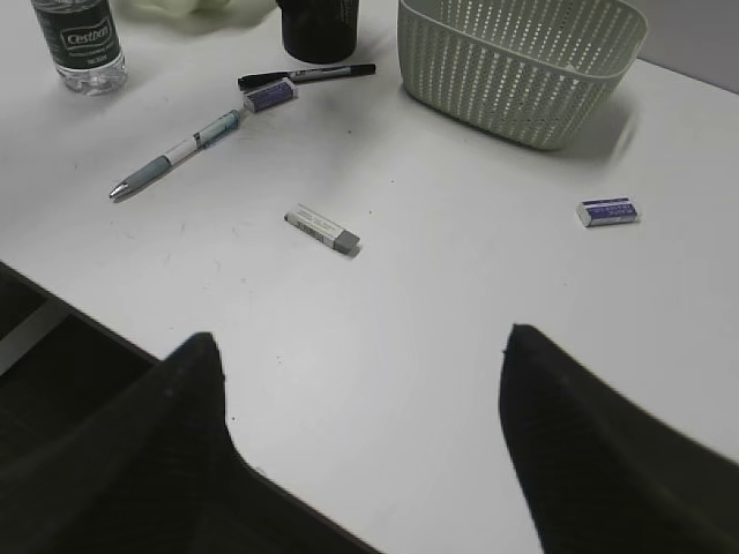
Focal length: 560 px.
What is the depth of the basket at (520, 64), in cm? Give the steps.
Actual span ≈ 18.9 cm
Edges: (402, 76), (624, 76)
Apparent span = 624 − 402 = 222 px
Depth = focal length × actual span / apparent span = 560 × 18.9 / 222 = 47.7 cm
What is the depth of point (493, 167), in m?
0.494
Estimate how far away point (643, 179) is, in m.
0.502
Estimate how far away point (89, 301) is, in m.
0.378
